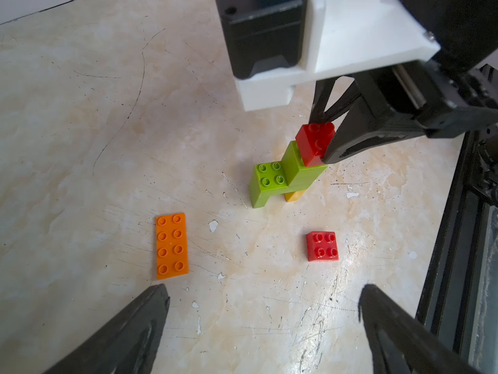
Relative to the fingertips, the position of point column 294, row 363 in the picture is lower.
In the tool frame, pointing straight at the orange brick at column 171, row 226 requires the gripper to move down.
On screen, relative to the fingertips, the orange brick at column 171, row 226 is higher.
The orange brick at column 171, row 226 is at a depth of 23.9 cm.
